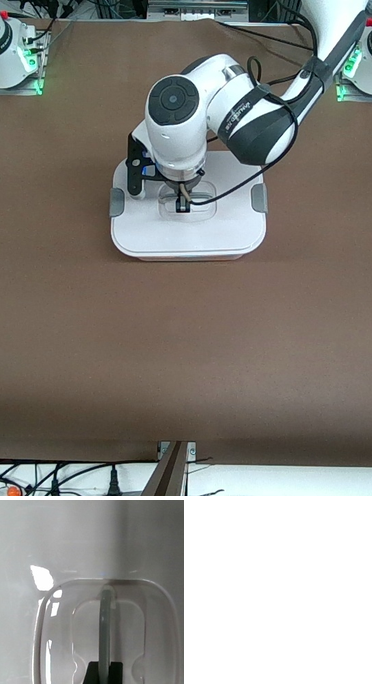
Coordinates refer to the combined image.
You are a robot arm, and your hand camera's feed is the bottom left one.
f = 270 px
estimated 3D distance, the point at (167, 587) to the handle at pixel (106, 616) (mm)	57
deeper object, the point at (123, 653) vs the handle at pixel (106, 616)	point at (123, 653)
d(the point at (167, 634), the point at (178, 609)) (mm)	21
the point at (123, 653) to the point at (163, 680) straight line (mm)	38
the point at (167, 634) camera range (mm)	200
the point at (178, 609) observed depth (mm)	197
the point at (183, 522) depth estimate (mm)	186
